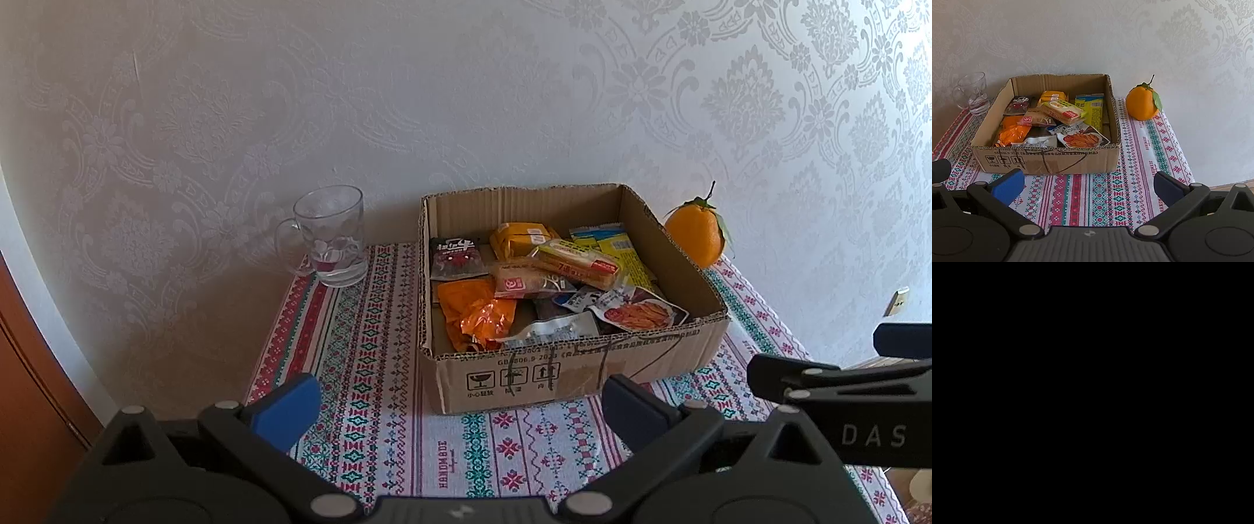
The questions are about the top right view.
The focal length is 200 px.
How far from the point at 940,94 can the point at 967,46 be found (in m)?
0.214

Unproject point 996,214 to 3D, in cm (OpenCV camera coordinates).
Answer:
(-3.5, 3.1, 6.4)

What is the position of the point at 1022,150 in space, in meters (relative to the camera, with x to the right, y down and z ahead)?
(-0.107, 0.029, 0.291)

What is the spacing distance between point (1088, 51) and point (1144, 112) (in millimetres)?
200

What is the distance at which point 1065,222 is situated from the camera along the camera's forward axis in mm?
275

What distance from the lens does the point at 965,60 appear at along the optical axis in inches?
17.99

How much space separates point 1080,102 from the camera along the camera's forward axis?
0.463 m

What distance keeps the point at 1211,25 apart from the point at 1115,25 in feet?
0.870

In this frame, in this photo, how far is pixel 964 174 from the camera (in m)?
0.329

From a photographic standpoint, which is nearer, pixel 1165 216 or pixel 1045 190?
pixel 1165 216

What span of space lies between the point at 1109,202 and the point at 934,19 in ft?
2.080

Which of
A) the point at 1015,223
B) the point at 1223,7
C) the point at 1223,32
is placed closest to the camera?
the point at 1015,223

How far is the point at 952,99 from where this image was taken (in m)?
0.530

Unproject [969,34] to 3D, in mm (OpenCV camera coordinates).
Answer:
(-325, -252, 412)

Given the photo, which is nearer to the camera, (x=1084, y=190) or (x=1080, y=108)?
(x=1084, y=190)

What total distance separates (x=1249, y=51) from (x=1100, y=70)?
481mm

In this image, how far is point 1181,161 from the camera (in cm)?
37.1

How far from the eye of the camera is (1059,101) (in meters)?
0.426

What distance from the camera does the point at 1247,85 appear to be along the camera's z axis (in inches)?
20.58

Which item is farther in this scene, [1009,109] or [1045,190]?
[1009,109]

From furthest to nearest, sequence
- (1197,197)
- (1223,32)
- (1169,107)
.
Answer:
(1169,107) > (1223,32) > (1197,197)

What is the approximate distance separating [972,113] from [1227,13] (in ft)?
2.457

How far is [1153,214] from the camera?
0.284m
